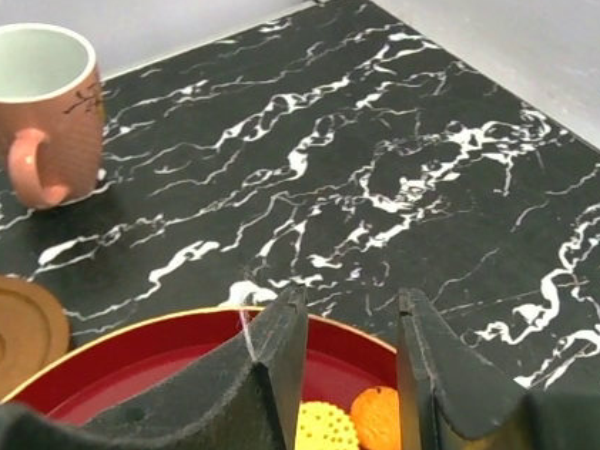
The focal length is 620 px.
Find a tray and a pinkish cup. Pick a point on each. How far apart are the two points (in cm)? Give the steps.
Tray: at (131, 359), depth ≈ 36.2 cm
Pinkish cup: at (40, 111), depth ≈ 36.2 cm
Gap across the image ≈ 15.6 cm
Depth gap = 36.2 - 36.2 = 0.0 cm
Straight-line distance = √(gap across the image² + depth gap²) = √(15.6² + 0.0²) = 15.6 cm
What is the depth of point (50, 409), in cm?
33.7
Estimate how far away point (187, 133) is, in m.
0.50
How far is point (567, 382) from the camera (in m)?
0.40
